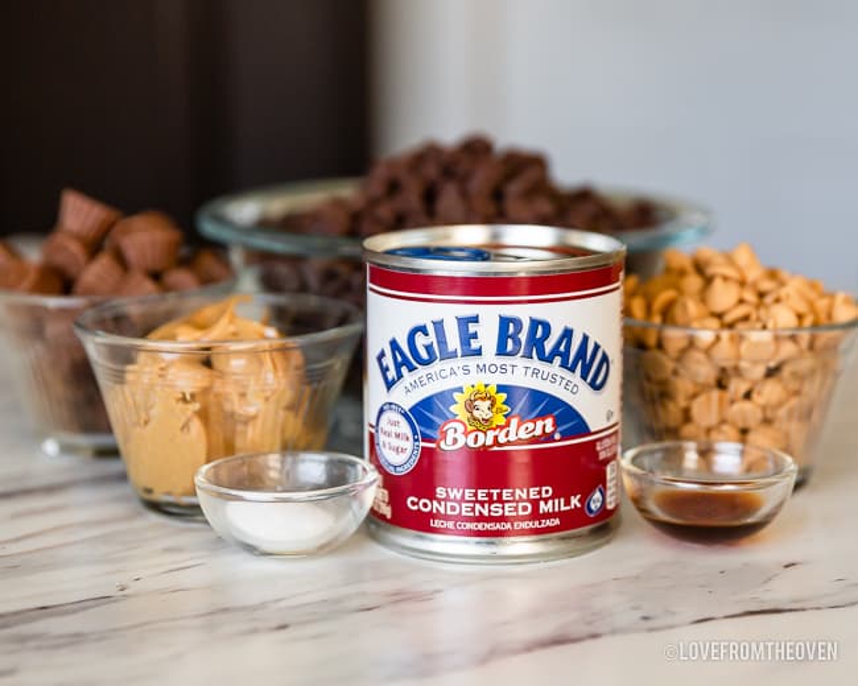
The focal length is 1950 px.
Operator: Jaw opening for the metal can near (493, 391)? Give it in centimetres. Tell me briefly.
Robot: Roughly 7.4 centimetres.
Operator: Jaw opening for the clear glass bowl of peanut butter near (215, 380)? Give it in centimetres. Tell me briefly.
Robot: Roughly 8.1 centimetres.
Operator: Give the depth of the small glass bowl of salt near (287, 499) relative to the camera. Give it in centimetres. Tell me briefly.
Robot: Somewhere near 56.5 centimetres.
